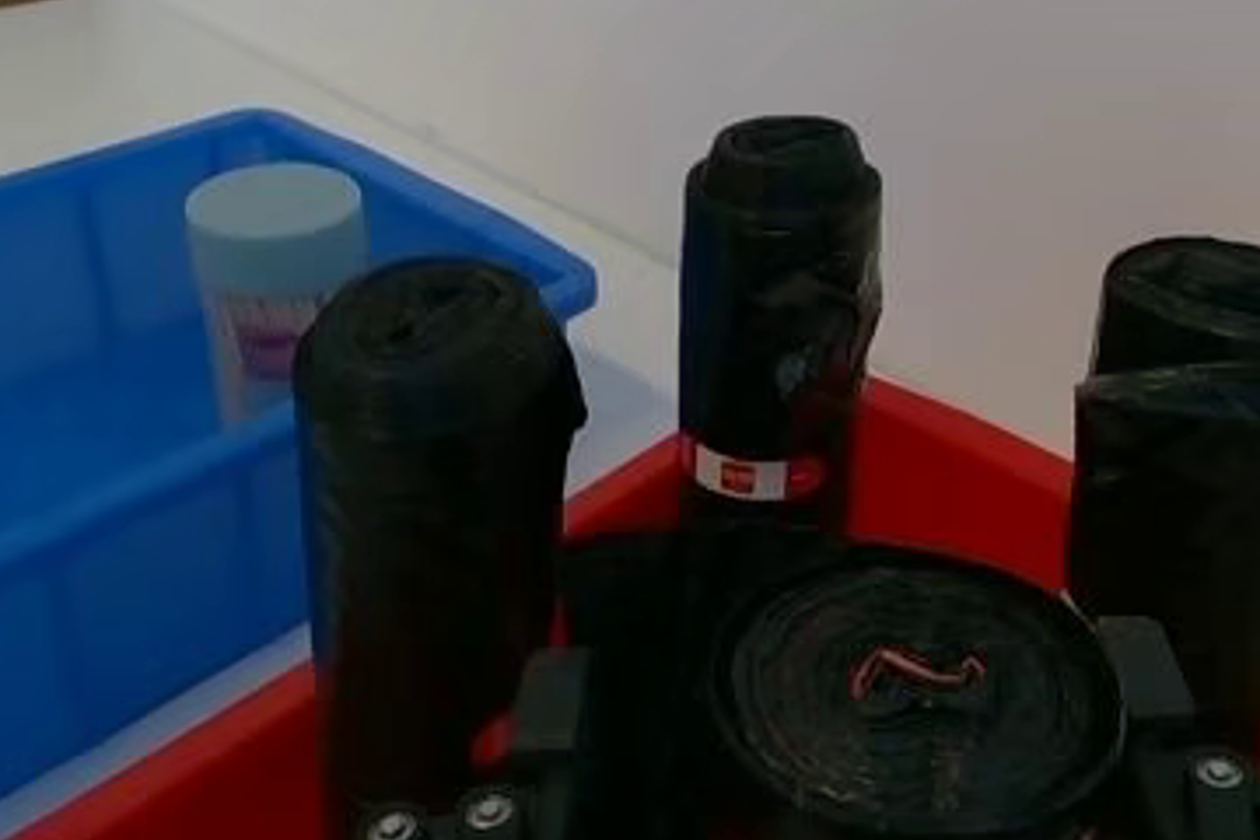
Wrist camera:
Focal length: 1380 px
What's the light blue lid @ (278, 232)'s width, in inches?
1.8 inches
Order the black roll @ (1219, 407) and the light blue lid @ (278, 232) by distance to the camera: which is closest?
the black roll
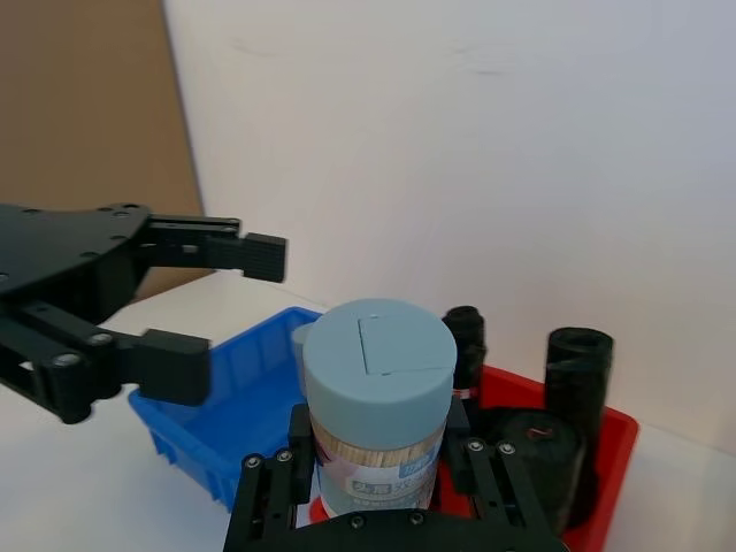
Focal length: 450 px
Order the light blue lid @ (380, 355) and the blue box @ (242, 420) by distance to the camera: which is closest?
the light blue lid
